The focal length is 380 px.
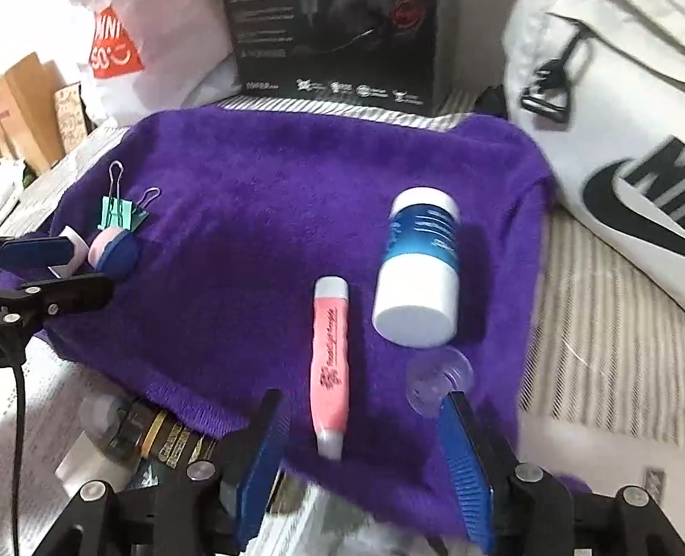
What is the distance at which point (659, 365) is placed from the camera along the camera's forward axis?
0.150 meters

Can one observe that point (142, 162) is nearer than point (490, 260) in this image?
No

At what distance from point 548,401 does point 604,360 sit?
0.145 ft

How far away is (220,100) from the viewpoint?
379mm

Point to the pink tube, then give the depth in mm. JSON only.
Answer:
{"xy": [332, 371], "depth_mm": 154}

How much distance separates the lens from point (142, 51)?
277 millimetres

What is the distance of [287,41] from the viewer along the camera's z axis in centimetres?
30.2

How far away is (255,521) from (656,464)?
0.171 metres

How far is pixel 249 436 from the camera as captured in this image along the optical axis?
90mm

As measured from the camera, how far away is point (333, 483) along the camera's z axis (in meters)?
0.109

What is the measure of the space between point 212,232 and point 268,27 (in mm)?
219

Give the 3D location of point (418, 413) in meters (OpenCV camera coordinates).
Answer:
(0.032, 0.057, 0.150)

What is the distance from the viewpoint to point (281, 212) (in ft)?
0.776

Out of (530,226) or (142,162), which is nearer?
(530,226)

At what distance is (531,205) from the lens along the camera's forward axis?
0.596ft

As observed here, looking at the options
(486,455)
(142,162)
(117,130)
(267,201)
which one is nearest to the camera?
(486,455)

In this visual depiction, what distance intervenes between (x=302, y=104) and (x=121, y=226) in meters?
0.210

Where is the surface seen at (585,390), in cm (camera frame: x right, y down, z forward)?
(11.9, 5.4, 15.0)
